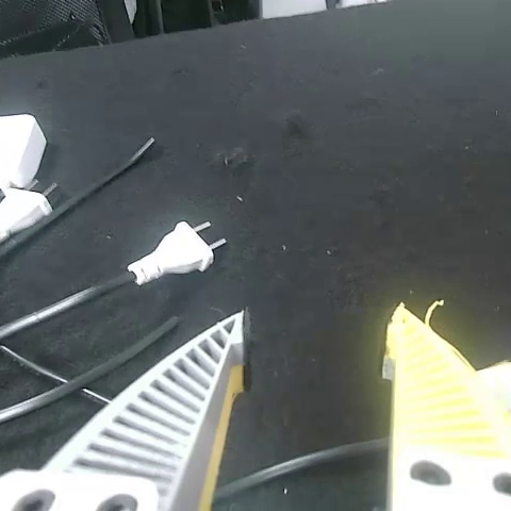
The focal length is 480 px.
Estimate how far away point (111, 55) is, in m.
0.389
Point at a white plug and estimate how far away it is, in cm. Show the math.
Position in the image: (183, 252)
Edge pixels: (162, 239), (190, 271)
Size in pixels = sqrt((190 - 162)**2 + (271 - 239)**2) = 43 px
True size ~ 2.1 cm
Distance from the camera = focal length * true size / size in pixels = 480 * 2.1 / 43 = 23.4 cm
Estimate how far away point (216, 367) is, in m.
0.103
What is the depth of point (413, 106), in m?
0.340
